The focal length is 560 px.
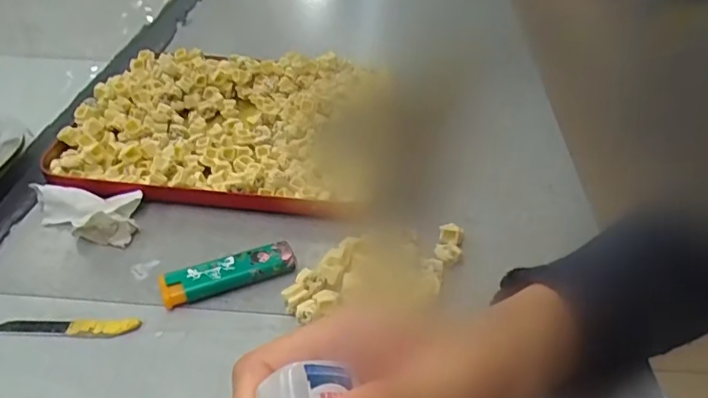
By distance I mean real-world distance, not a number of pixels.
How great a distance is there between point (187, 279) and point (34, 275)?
0.10 metres

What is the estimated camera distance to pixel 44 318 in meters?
0.32

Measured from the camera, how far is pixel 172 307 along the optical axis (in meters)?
0.32

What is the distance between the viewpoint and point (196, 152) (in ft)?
1.39

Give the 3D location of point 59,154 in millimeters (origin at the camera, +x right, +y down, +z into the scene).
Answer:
(-222, -34, 420)

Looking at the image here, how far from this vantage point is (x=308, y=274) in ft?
1.07

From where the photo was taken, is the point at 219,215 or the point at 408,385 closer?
the point at 408,385

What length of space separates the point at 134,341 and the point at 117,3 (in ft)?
2.19

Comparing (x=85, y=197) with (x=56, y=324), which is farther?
(x=85, y=197)

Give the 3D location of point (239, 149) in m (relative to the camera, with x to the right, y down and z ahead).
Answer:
(-0.089, -0.038, 0.433)

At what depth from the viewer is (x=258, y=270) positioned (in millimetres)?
334

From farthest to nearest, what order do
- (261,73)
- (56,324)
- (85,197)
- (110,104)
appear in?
(261,73) → (110,104) → (85,197) → (56,324)

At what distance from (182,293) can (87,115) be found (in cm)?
20.4

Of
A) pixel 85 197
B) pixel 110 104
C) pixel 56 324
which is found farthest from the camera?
pixel 110 104

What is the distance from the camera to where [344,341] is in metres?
0.19

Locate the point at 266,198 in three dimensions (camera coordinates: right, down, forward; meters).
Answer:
(-0.059, 0.000, 0.375)

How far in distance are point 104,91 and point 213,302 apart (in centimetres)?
24.4

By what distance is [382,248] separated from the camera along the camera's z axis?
34.5 centimetres

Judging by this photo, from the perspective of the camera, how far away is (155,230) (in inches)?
14.75

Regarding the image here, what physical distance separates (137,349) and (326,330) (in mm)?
156

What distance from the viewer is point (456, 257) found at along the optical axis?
346 mm

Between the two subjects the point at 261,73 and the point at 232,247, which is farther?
the point at 261,73

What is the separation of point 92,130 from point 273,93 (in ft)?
0.50
